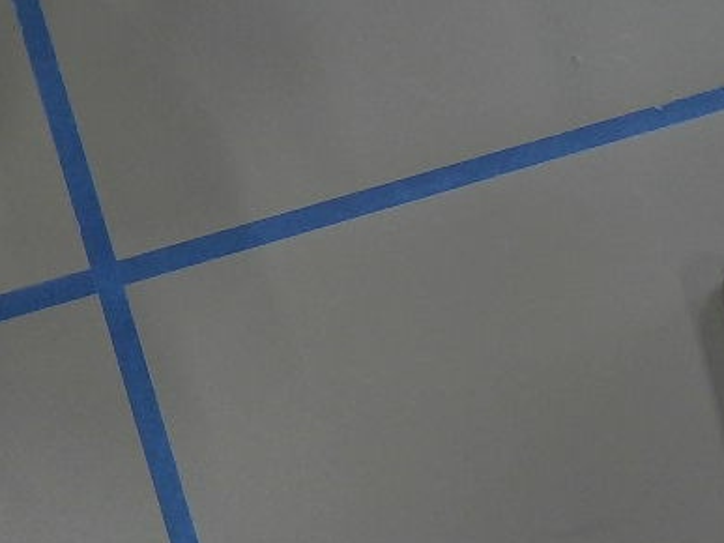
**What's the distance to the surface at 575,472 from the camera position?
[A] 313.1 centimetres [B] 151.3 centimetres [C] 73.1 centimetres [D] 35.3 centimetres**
D

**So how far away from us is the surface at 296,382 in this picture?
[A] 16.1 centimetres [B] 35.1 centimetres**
B

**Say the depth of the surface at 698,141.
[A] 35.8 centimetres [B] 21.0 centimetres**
A

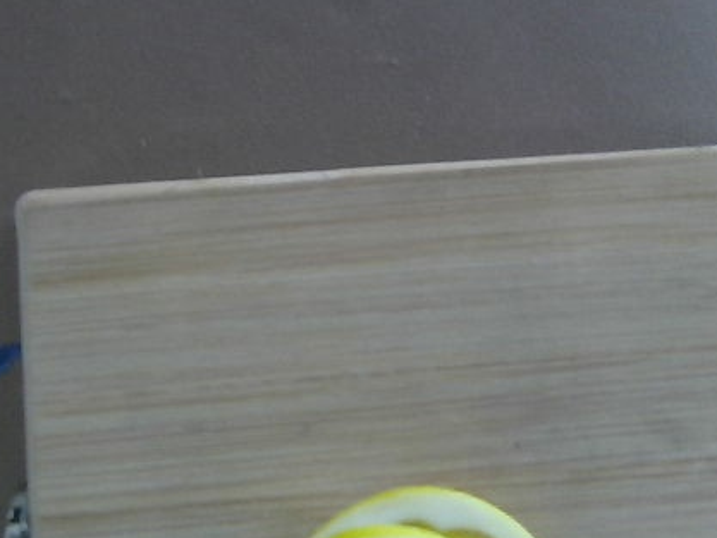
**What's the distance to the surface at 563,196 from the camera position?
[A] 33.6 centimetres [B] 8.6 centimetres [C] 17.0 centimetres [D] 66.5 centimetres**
C

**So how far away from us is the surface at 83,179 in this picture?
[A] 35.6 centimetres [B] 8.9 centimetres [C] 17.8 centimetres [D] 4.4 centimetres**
C

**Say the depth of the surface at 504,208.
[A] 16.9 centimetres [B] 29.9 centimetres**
A

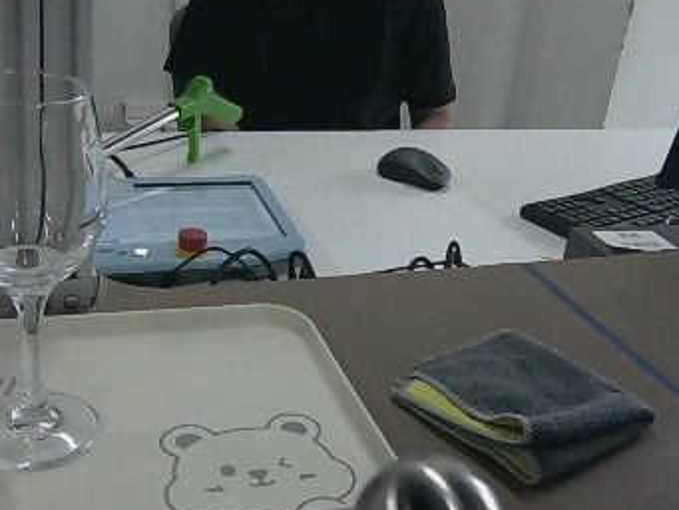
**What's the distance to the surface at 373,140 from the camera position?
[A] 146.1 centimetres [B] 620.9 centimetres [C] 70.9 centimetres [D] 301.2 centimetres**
A

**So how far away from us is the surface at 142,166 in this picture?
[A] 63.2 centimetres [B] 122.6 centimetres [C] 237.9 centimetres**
B

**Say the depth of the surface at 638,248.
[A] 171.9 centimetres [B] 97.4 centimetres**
B

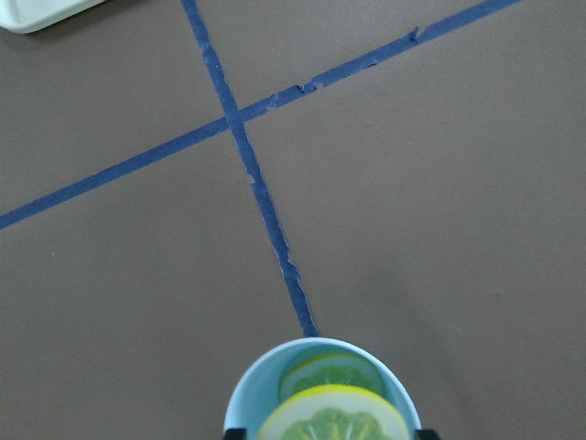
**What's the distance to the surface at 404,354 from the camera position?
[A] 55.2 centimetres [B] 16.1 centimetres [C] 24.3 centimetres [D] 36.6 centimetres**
C

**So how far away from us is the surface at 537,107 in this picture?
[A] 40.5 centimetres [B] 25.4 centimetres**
B

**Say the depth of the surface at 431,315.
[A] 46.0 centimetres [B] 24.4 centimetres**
B

